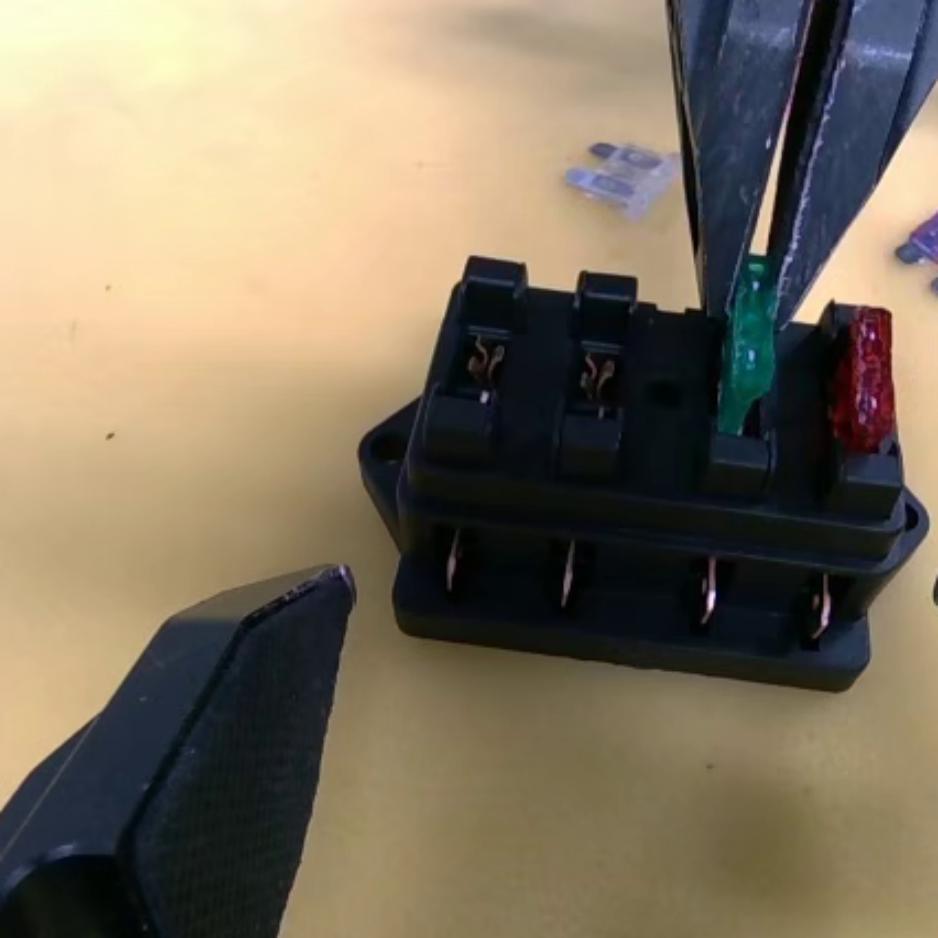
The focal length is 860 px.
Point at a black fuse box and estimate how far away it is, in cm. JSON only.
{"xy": [569, 505], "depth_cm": 10.7}
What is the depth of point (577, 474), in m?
0.105
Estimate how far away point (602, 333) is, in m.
0.115
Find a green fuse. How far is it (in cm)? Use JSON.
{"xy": [749, 353], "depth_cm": 10.6}
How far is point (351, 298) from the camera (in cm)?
15.8
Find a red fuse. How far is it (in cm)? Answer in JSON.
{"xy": [862, 401], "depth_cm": 10.5}
